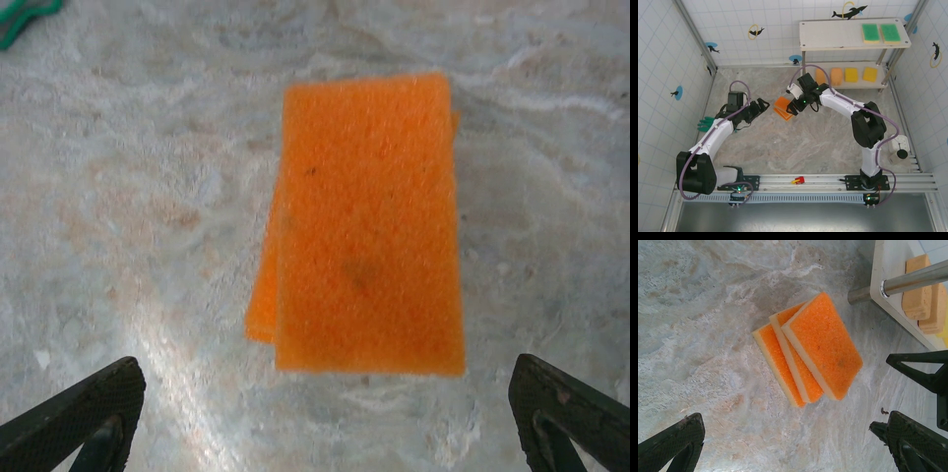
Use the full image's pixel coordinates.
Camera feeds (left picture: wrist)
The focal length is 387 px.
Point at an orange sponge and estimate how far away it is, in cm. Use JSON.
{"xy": [369, 226], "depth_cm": 14.2}
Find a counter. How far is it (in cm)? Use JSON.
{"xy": [172, 369], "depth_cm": 21.0}
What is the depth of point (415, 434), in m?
0.183
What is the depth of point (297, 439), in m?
0.192
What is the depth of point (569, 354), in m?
0.179
